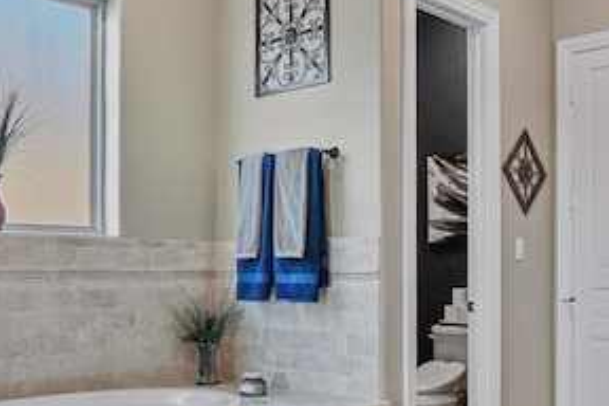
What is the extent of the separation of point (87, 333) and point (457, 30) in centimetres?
318

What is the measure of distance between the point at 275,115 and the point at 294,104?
0.14 m

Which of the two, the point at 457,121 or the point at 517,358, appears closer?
the point at 517,358

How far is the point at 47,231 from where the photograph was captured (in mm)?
3683

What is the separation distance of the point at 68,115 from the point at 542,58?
2.49m

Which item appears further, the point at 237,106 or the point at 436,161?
the point at 436,161

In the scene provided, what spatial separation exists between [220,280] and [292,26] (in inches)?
51.9

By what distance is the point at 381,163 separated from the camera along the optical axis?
10.9 ft

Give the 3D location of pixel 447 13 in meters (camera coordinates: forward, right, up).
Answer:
(3.78, 0.71, 0.92)

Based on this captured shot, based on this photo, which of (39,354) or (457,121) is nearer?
(39,354)

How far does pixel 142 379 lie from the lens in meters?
3.73

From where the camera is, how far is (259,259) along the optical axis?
145 inches

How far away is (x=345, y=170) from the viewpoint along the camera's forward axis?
3469mm

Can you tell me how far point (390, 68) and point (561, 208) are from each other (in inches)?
58.8

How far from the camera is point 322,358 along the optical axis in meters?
3.48

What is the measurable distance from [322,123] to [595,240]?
1683mm

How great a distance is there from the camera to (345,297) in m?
3.41

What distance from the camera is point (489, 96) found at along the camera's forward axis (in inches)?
155

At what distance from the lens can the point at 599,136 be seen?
4104mm

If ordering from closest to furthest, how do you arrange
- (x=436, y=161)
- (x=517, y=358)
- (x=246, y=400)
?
(x=246, y=400) < (x=517, y=358) < (x=436, y=161)

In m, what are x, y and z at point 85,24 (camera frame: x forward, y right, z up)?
(3.91, -0.99, 0.82)

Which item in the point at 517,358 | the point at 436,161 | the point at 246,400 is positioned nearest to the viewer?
the point at 246,400

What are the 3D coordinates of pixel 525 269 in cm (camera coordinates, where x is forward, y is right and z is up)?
(405, 121, -36)
